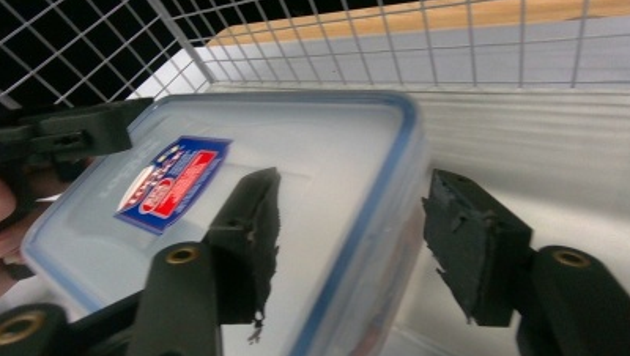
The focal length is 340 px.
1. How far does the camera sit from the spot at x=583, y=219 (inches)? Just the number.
5.5
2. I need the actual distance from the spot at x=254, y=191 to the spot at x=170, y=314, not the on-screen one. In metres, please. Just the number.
0.039
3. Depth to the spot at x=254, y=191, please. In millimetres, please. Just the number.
87
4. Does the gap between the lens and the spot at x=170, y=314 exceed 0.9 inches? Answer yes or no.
yes
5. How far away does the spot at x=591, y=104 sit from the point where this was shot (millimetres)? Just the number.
172
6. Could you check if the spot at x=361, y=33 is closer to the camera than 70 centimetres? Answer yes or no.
yes
